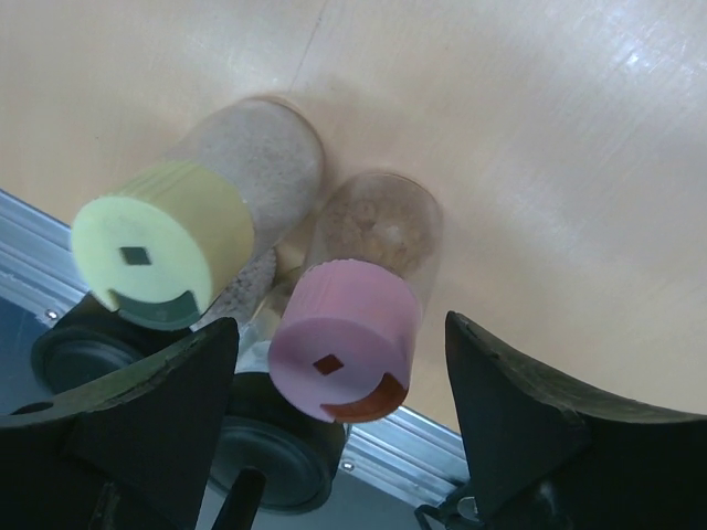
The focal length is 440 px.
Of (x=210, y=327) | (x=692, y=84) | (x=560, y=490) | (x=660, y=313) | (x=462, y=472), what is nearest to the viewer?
(x=560, y=490)

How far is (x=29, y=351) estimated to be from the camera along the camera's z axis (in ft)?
1.099

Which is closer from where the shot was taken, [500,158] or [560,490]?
[560,490]

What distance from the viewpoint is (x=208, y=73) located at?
0.202 metres

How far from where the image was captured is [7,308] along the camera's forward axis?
31.5 cm

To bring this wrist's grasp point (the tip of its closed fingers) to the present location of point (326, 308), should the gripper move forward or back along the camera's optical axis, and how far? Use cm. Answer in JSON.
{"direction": "back", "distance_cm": 1.9}

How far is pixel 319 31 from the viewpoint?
0.185 metres

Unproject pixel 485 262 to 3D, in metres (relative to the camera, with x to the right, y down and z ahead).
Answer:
(0.067, -0.003, 0.225)

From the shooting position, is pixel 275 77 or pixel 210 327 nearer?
pixel 210 327

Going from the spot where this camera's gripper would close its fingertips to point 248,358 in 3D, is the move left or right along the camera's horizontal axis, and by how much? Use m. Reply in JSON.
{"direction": "left", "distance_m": 0.040}

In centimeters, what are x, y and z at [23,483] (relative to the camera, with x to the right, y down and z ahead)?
(-4.3, 2.8, 5.7)

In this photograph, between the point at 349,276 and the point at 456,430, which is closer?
the point at 349,276

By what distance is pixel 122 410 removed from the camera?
0.078 metres

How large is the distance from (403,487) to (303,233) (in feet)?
0.735

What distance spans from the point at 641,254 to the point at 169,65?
242mm

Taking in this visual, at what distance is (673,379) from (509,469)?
21.3cm

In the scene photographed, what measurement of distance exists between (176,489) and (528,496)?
7.6 centimetres

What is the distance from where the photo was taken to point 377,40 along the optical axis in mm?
182

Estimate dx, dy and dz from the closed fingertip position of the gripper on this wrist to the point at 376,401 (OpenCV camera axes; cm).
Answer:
(1.2, 2.3, -1.0)

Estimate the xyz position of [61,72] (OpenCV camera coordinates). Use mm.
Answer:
(-147, -98, 215)

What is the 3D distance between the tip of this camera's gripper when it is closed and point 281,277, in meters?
0.111

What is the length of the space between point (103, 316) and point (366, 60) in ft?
0.480

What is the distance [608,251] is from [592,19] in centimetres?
10.3

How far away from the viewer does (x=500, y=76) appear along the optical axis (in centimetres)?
18.0

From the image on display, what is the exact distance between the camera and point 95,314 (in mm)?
156

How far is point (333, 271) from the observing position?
0.478 feet

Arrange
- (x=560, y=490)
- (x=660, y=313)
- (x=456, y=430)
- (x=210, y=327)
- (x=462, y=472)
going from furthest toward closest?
(x=462, y=472)
(x=456, y=430)
(x=660, y=313)
(x=210, y=327)
(x=560, y=490)
